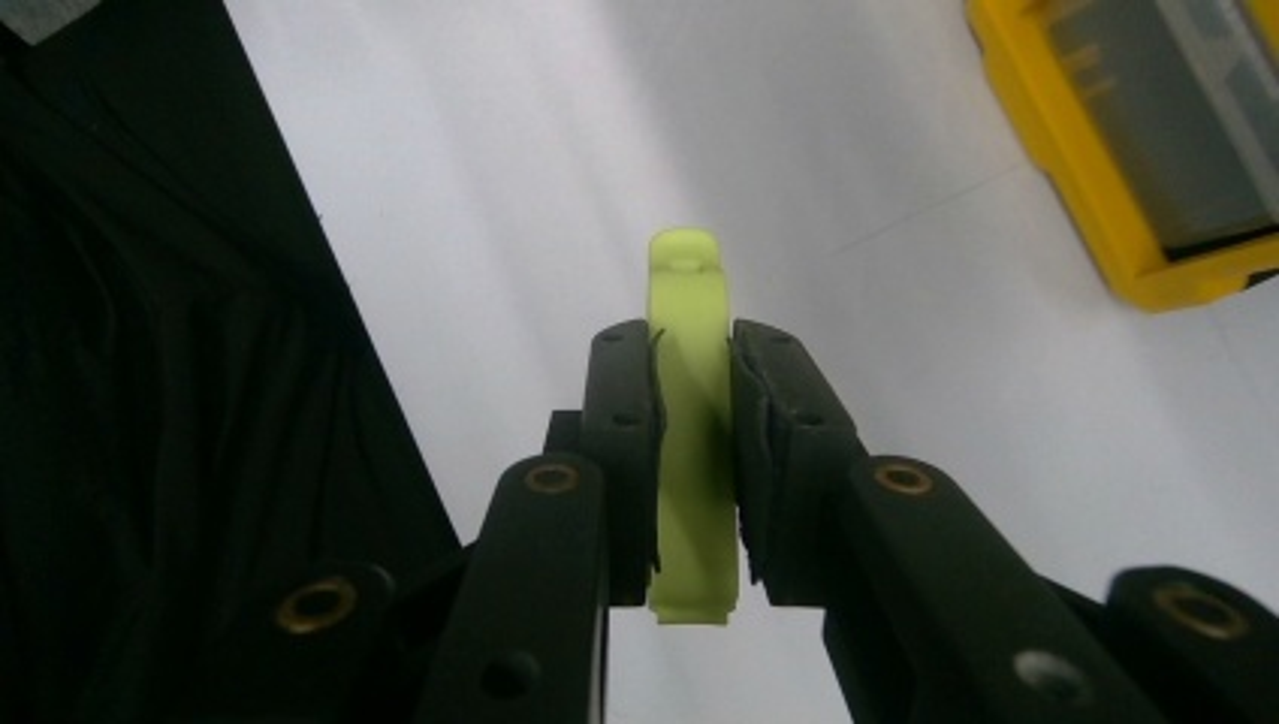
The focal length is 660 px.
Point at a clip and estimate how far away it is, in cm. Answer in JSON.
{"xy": [692, 454], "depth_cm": 9.8}
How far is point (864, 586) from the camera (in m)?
0.07
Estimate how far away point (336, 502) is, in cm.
38.3
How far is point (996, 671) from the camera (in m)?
0.05
